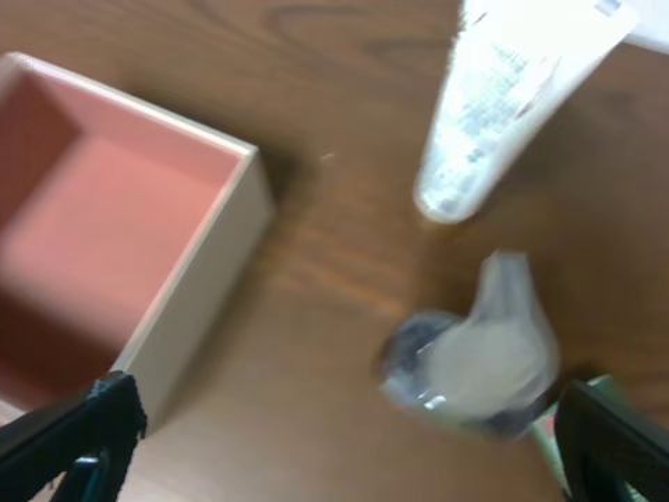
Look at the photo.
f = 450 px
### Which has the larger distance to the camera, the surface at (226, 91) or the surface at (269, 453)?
surface at (226, 91)

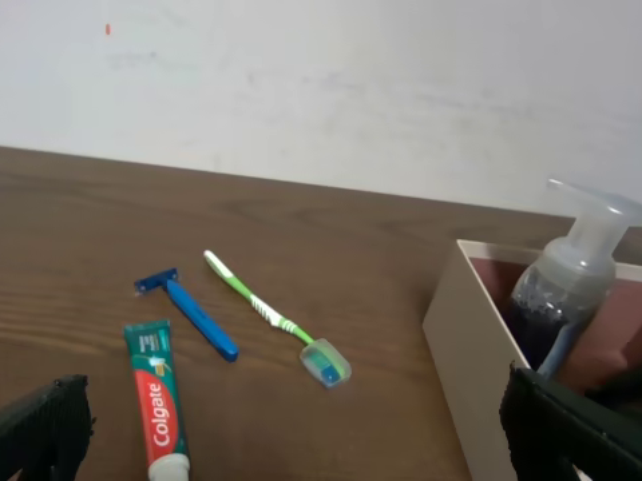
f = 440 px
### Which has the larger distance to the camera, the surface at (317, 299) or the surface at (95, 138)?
surface at (95, 138)

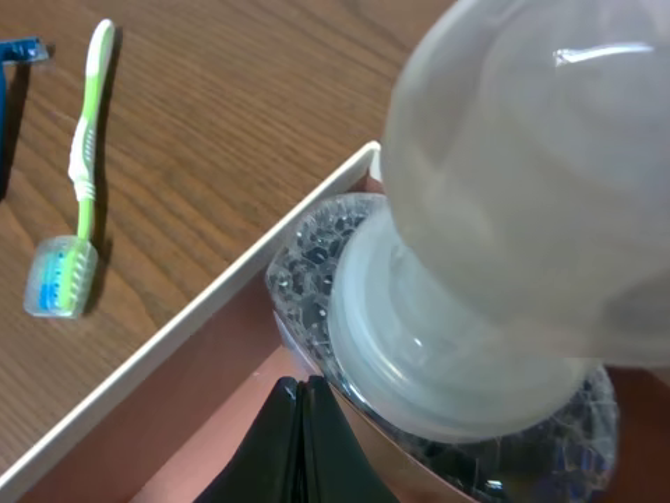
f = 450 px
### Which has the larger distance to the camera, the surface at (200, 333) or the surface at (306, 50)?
surface at (306, 50)

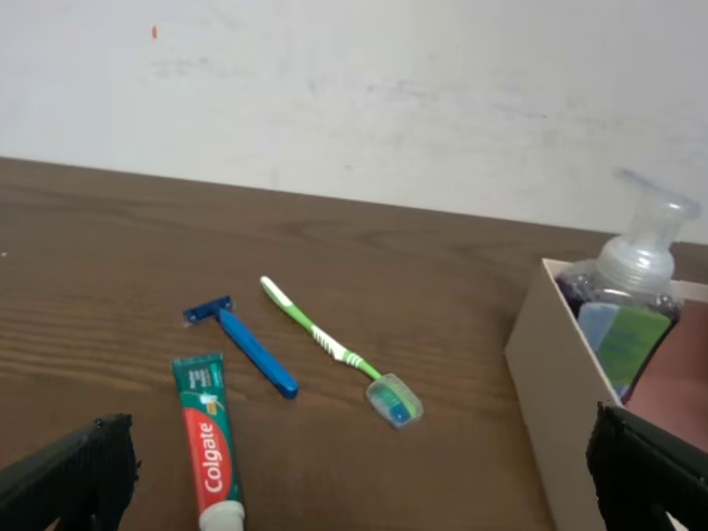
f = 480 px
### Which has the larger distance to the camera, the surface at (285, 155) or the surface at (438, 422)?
surface at (285, 155)

